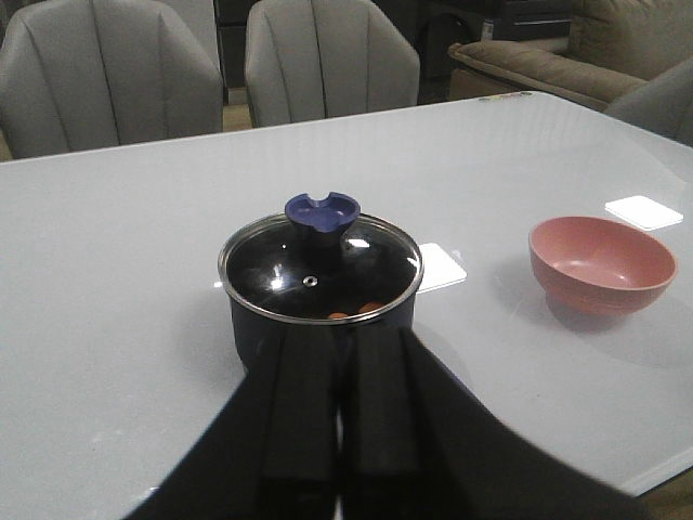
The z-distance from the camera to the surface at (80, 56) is 122.8 centimeters.
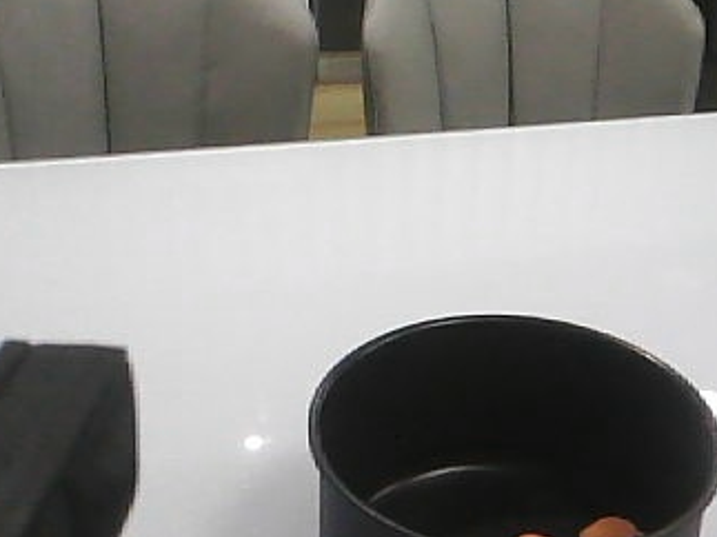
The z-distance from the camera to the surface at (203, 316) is 70.3 centimeters.
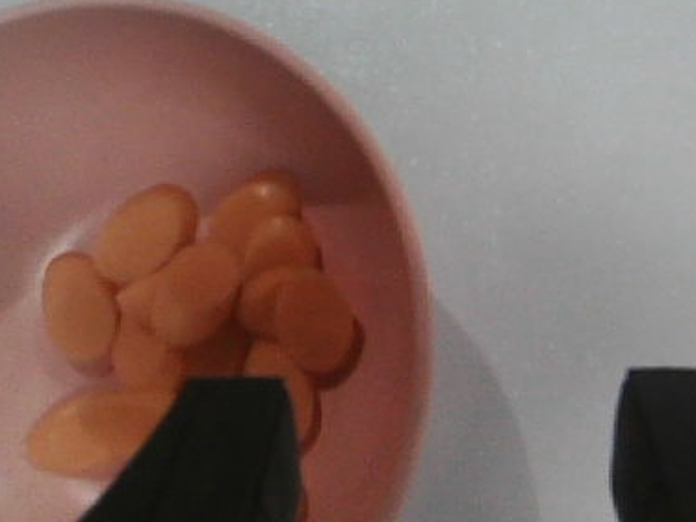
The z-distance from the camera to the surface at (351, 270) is 20.5 centimeters.
